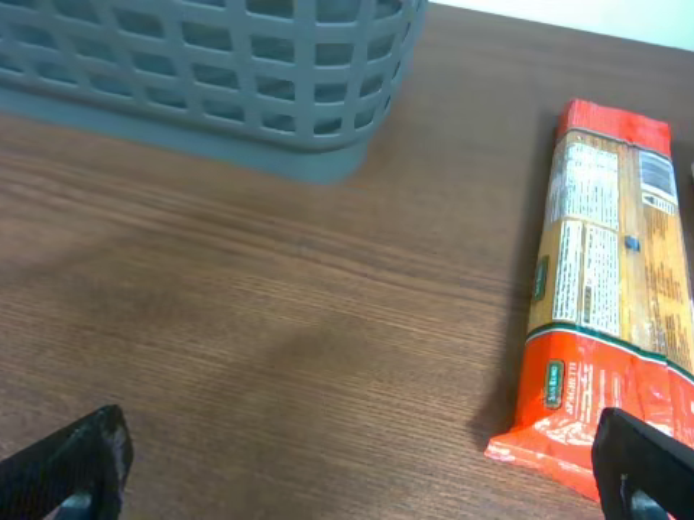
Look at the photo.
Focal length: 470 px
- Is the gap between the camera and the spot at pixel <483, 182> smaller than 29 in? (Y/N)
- Y
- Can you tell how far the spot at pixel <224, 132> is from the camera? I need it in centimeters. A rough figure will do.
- ~29 cm
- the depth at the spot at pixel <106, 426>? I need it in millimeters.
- ~87 mm
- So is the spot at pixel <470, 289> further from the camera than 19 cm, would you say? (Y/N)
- Y
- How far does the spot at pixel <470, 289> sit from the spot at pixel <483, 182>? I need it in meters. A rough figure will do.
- ~0.10 m
